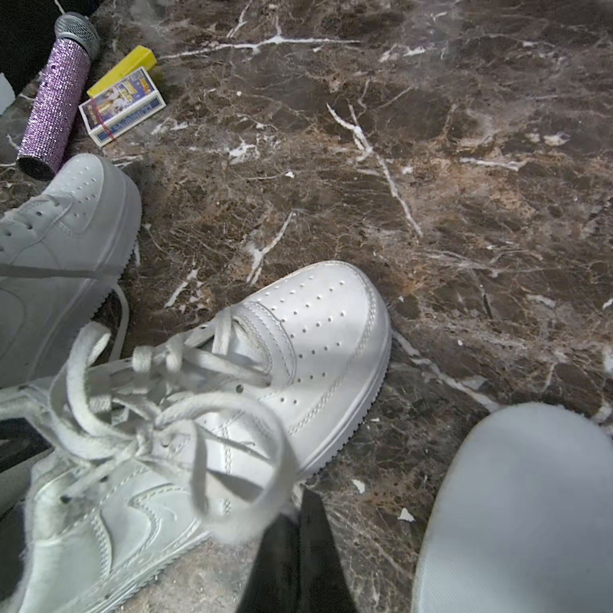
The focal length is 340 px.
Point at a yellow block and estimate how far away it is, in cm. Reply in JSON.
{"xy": [141, 58], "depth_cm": 42.2}
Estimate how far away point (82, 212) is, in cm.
27.0
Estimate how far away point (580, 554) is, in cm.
15.6
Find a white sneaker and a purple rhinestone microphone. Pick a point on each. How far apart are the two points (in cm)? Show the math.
White sneaker: at (270, 375), depth ≈ 17.1 cm
Purple rhinestone microphone: at (76, 45), depth ≈ 43.2 cm
Gap in the image plane ≈ 43.1 cm
Depth gap = 43.2 - 17.1 = 26.1 cm
Distance = √(gap in the image plane² + depth gap²) = √(43.1² + 26.1²) = 50.4 cm
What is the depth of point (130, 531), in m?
0.14
